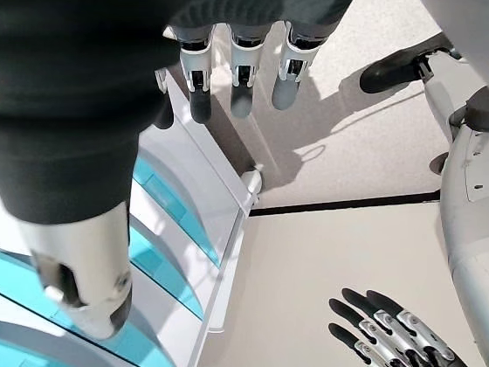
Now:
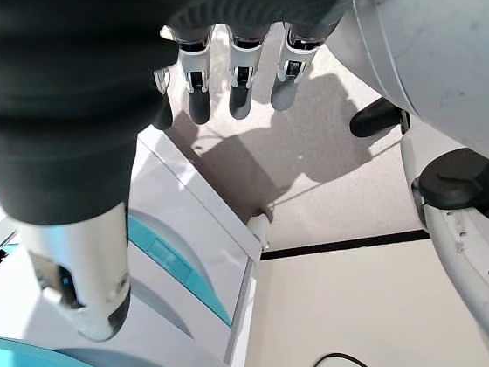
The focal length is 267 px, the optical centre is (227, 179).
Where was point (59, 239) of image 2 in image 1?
on the gripper
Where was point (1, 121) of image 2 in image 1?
on the gripper
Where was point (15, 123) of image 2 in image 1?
on the gripper
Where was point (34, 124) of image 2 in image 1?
on the gripper
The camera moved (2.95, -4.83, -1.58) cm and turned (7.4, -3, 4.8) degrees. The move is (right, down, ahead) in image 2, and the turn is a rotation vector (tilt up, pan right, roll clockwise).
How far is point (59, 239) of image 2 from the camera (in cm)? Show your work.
In image 1: it moves with the camera, so can't triangulate
Estimated depth ≈ 5.7 cm
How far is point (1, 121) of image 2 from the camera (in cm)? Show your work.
In image 1: it moves with the camera, so can't triangulate
Estimated depth ≈ 4.2 cm
